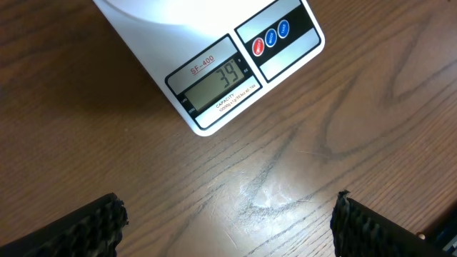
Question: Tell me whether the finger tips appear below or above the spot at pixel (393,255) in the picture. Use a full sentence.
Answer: The finger tips appear above the spot at pixel (393,255) in the picture.

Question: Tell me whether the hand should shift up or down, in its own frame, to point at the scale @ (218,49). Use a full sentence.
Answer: For pointing at the scale @ (218,49), the required vertical shift in the end effector's frame is up.

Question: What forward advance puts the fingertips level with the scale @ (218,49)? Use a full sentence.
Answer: Counting only the direction the gripper points, the scale @ (218,49) is ahead of the jaw tips by 13.5cm.

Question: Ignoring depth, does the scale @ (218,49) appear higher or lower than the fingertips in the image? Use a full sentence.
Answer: In the image, the scale @ (218,49) appears higher than the fingertips.

